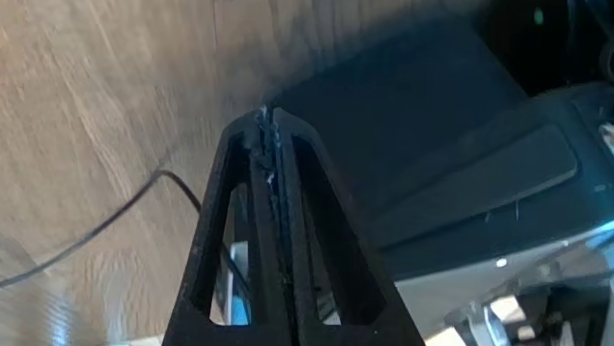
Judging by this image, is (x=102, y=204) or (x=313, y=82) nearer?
(x=313, y=82)

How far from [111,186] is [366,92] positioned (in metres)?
0.309

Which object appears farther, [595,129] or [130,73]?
[130,73]

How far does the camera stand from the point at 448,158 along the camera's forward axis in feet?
1.222

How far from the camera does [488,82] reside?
1.402 ft

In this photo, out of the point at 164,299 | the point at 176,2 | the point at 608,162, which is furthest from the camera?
the point at 164,299

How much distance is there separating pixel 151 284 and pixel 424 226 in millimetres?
619

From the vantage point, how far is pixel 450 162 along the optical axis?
0.369 meters

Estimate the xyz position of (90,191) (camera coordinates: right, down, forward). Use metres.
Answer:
(-0.228, 0.020, 0.644)

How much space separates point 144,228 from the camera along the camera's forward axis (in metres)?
0.740

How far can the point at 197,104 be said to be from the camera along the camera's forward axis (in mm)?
568

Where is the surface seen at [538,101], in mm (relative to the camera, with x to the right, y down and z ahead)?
(122, -38, 358)

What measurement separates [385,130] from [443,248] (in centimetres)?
10.8

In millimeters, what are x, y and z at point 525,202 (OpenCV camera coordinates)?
(110, 15, 340)

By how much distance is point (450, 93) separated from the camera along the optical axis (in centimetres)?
43.3

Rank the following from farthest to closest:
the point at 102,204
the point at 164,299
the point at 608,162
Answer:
the point at 164,299 > the point at 102,204 > the point at 608,162

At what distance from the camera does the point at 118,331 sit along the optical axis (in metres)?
1.037

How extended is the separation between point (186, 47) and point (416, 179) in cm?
22.5

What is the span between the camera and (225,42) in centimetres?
50.8

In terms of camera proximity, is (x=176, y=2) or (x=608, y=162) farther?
(x=176, y=2)

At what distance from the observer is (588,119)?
353mm

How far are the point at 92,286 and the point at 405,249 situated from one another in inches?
23.88

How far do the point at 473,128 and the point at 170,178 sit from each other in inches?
14.13
